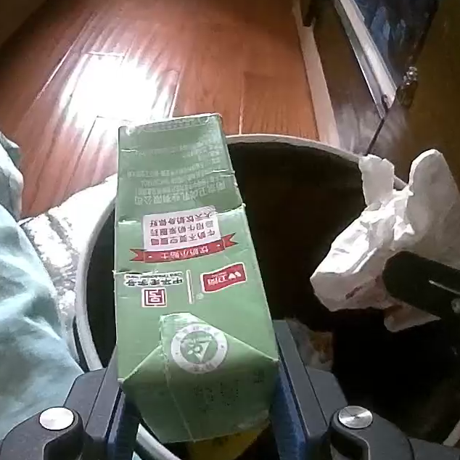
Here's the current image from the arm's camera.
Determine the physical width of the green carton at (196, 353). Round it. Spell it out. Three centimetres.
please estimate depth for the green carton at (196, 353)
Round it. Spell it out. Eight centimetres.
